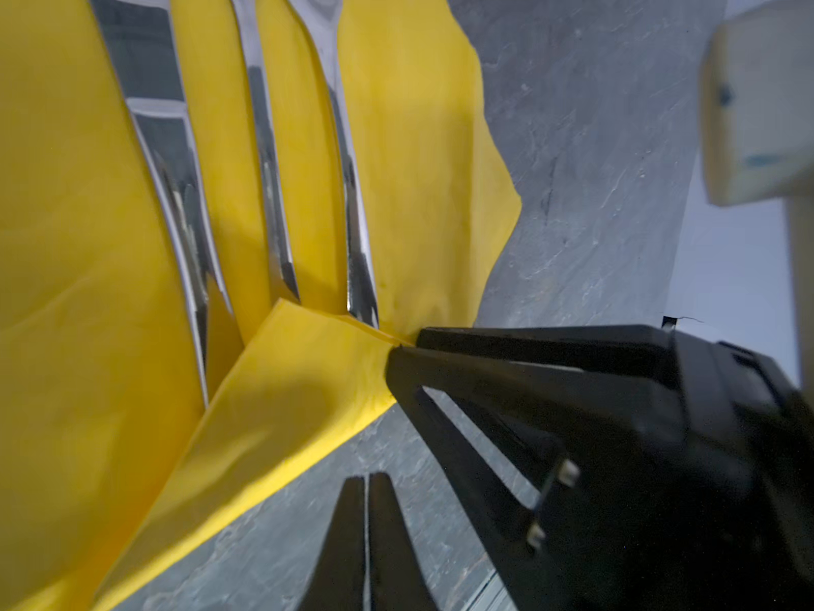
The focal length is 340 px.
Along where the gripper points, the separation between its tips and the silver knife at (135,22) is 1.0 inches.
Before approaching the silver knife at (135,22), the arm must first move 1.7 inches to the left and 4.1 inches up.
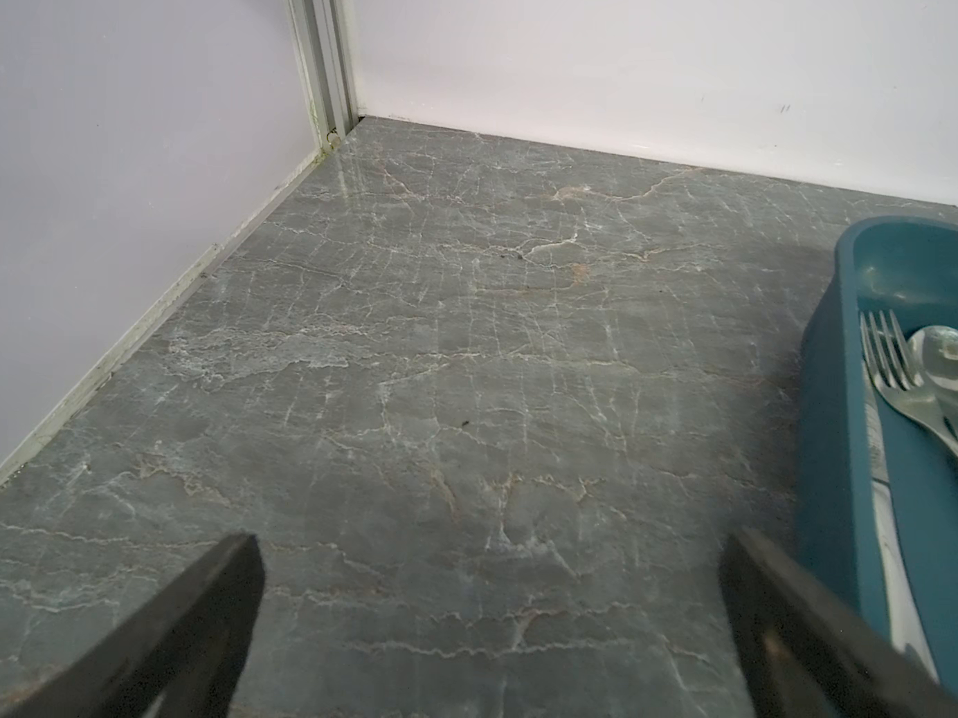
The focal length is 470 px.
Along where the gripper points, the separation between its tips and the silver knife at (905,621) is 1.4 inches.
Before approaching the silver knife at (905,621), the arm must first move 5.9 inches to the right and 3.2 inches down.
